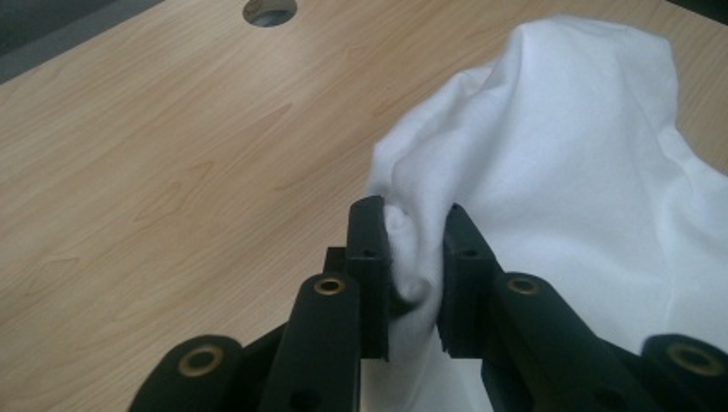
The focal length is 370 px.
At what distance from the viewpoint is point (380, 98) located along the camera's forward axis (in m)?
0.282

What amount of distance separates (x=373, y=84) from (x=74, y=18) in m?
1.494

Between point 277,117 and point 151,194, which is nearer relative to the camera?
point 151,194

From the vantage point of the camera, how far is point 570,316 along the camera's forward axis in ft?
0.203

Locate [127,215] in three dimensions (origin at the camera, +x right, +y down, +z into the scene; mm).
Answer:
(-152, 7, 238)

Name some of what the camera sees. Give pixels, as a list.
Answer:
- cloth (558, 198)

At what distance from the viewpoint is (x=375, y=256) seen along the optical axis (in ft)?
0.254

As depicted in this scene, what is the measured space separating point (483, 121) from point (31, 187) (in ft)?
0.977

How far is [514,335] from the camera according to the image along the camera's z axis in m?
0.061

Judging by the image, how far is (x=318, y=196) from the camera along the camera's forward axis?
242 mm

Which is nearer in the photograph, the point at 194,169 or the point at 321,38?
the point at 194,169

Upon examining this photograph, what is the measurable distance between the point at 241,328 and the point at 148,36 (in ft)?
0.894

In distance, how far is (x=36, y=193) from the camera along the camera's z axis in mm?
247

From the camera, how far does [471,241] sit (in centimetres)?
8.1

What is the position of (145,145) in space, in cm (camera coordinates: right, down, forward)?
(-15.6, -4.3, 26.5)

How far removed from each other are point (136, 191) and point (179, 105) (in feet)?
0.252

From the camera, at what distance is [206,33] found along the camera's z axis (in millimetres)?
322

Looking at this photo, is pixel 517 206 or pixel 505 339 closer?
pixel 505 339
